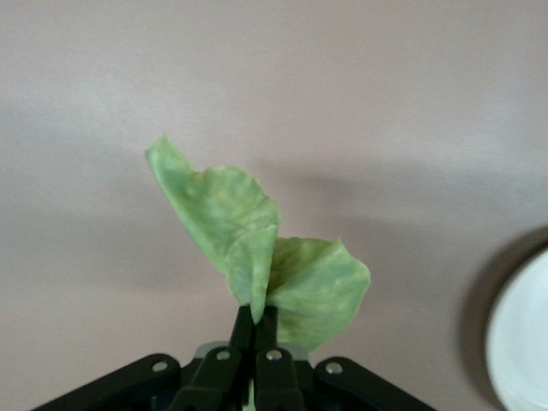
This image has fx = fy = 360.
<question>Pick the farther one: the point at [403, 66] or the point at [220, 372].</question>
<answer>the point at [403, 66]</answer>
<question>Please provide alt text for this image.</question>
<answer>A black robotic gripper holds a piece of green, leafy material above a plain, pale surface.</answer>
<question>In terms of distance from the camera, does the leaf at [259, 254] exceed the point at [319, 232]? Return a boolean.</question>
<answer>false</answer>
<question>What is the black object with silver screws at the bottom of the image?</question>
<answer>It is a robotic gripper.</answer>
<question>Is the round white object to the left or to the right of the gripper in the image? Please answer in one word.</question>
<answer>Right</answer>
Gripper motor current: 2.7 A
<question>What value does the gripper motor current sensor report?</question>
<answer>2.7 A</answer>
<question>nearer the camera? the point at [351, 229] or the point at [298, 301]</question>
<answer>the point at [298, 301]</answer>
